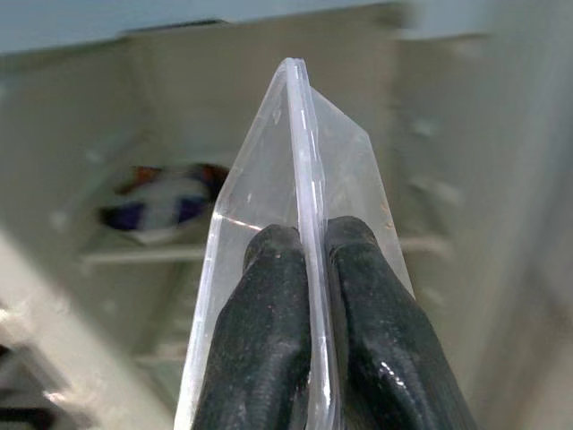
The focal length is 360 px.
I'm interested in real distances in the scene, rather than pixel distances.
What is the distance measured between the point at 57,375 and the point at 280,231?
407mm

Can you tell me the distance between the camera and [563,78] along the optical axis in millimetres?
176

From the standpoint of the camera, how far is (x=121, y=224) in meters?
0.391

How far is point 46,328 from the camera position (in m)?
0.346

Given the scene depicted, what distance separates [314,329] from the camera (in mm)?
71

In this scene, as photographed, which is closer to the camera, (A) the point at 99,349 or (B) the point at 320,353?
(B) the point at 320,353

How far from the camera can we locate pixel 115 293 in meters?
0.445

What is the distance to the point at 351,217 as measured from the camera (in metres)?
0.090

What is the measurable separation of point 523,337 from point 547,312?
0.116 feet

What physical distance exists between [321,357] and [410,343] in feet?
0.064

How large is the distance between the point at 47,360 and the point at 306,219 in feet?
1.272

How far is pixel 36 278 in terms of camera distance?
33.6 cm

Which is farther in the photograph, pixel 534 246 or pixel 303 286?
pixel 534 246

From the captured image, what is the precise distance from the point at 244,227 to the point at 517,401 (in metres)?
0.240

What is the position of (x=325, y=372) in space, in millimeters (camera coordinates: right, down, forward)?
(8, 31, 69)

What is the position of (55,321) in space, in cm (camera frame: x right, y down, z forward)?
(-23.1, 10.8, 35.6)

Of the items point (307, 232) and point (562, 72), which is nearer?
point (307, 232)

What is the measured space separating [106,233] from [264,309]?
41.0 cm

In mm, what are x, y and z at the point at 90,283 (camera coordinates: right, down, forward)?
(-222, 80, 404)

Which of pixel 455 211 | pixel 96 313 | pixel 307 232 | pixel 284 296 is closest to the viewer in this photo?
pixel 284 296

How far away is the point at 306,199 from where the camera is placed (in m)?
0.094

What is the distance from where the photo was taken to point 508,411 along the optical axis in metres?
0.267

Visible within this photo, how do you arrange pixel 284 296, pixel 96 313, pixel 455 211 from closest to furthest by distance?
pixel 284 296
pixel 455 211
pixel 96 313
